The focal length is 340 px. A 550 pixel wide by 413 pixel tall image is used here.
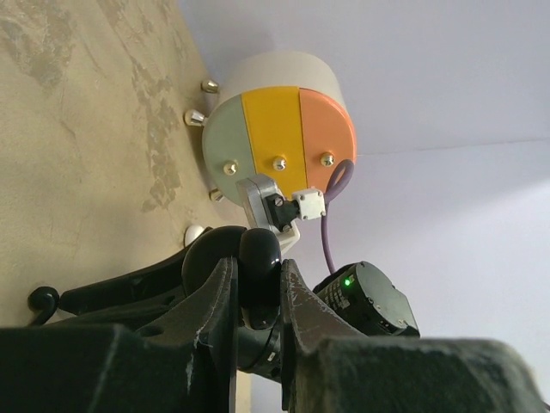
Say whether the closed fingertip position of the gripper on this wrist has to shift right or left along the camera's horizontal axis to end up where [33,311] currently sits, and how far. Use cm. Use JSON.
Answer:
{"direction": "left", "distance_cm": 15.3}

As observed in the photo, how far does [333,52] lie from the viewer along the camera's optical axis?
632 millimetres

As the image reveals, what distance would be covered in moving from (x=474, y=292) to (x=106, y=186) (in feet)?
2.930

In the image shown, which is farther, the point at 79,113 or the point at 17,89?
the point at 79,113

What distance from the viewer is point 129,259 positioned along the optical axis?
0.333 meters

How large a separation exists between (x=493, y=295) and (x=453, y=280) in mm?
101

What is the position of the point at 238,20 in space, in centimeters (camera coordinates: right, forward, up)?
(-6.9, 55.7, 31.7)

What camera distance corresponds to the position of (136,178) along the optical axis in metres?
0.356

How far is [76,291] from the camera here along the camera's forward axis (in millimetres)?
235

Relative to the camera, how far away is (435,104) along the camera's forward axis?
806mm

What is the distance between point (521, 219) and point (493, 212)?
0.072m

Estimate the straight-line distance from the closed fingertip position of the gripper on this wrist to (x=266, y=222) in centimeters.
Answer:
8.4

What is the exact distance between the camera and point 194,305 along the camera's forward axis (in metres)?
0.088

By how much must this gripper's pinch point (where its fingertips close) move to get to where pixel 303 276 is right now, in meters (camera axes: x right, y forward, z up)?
(0.075, 0.764, -0.158)

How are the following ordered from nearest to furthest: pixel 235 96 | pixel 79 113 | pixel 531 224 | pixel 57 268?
1. pixel 57 268
2. pixel 79 113
3. pixel 235 96
4. pixel 531 224

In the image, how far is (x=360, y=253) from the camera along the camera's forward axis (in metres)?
0.919

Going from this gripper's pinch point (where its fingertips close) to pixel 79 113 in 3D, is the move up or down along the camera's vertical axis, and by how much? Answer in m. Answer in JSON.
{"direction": "up", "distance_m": 0.104}

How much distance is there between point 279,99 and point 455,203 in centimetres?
70.8

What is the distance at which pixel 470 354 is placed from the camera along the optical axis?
3.4 centimetres

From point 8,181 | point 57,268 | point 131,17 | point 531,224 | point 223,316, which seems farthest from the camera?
point 531,224

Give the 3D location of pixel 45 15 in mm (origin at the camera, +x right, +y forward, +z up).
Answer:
(-173, 244, 143)

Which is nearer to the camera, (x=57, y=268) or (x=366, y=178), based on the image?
(x=57, y=268)

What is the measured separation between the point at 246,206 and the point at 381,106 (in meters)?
0.669

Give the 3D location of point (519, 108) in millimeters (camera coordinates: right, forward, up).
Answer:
(613, 843, 257)

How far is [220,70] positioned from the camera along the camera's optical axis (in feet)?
2.138

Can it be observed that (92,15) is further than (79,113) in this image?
Yes

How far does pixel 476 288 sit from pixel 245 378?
0.953 metres
